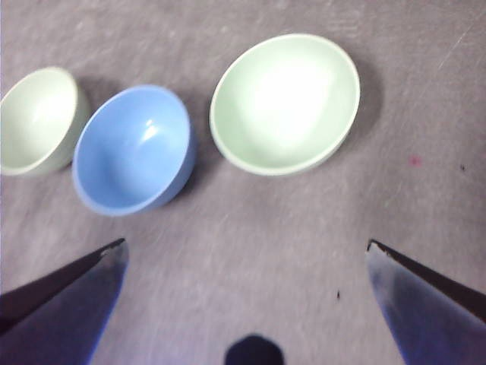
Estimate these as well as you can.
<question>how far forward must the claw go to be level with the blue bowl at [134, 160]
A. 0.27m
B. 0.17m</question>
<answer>A</answer>
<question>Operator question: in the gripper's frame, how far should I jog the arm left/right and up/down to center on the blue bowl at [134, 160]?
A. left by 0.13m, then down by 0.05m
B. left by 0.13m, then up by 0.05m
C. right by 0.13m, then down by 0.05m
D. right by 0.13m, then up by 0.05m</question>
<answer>A</answer>
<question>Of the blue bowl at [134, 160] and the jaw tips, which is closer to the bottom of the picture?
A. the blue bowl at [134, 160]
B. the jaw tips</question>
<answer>B</answer>
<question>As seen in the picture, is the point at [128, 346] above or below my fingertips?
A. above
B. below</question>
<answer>B</answer>
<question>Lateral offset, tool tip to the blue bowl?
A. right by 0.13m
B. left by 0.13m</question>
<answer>B</answer>
